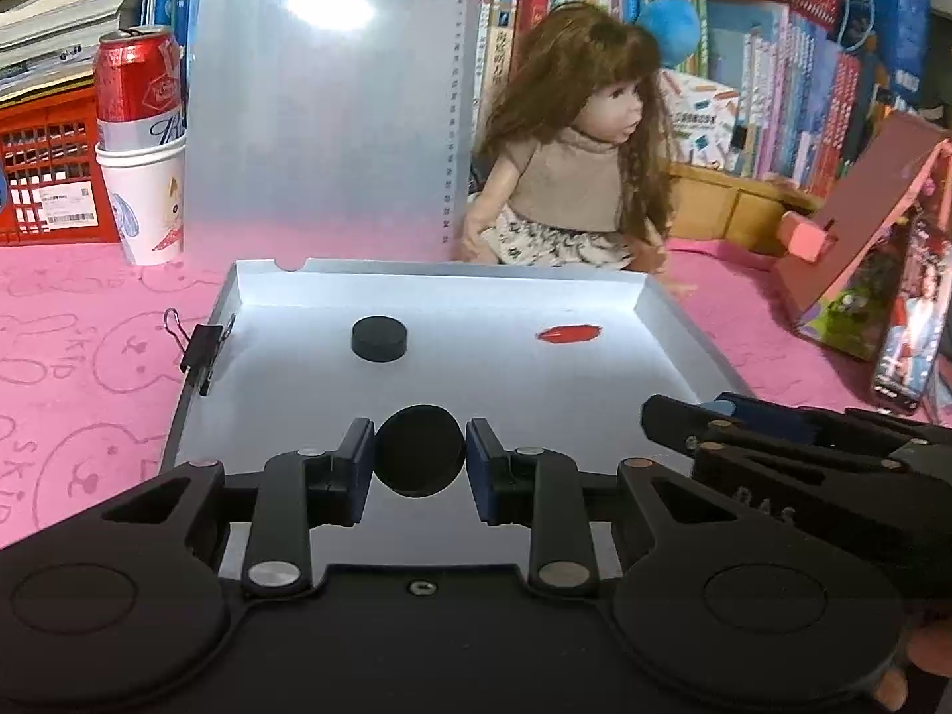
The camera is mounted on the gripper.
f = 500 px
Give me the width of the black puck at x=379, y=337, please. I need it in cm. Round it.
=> 3 cm.
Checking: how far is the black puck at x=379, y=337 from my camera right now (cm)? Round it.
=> 28 cm.
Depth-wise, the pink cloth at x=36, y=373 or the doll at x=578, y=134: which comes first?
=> The pink cloth.
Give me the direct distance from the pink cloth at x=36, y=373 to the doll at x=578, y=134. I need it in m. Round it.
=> 0.41 m.
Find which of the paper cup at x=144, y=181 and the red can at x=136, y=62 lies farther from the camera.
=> The paper cup.
